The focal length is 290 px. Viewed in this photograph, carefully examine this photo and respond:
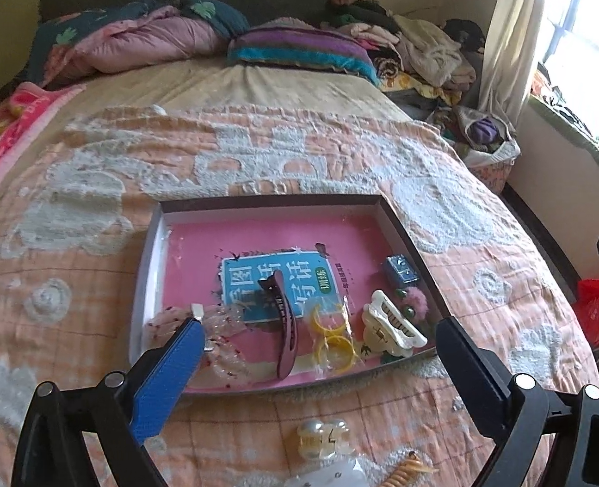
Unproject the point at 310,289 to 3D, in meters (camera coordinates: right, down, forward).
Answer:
(0.011, 0.049, 0.304)

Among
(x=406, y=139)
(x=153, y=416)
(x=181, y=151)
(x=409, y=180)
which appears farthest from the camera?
(x=406, y=139)

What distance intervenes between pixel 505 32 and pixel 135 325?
2.056 meters

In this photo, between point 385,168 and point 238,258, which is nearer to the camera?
point 238,258

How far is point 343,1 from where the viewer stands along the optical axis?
1.316 meters

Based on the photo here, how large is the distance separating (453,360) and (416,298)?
0.199 metres

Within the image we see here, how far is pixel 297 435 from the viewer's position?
0.662ft

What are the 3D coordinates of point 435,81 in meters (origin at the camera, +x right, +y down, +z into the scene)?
(0.775, -0.948, 1.325)

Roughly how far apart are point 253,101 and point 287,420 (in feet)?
2.271

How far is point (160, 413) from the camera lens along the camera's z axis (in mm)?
68

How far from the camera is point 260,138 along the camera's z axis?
1.730 ft

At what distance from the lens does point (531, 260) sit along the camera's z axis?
1.290 feet

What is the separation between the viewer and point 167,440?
0.178 metres

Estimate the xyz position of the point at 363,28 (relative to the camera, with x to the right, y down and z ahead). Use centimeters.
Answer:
(32.8, -117.1, 120.0)

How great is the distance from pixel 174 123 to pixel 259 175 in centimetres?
24.3

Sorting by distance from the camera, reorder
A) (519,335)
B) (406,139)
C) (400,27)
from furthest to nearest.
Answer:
(400,27) → (406,139) → (519,335)

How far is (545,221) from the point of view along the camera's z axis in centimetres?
121.9

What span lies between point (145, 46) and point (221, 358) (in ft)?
3.850

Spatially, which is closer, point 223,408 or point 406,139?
point 223,408

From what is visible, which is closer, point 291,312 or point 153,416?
point 153,416

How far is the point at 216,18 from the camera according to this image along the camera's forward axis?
856mm

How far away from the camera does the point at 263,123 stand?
56.9 cm

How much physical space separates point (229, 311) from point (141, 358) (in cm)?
17.4
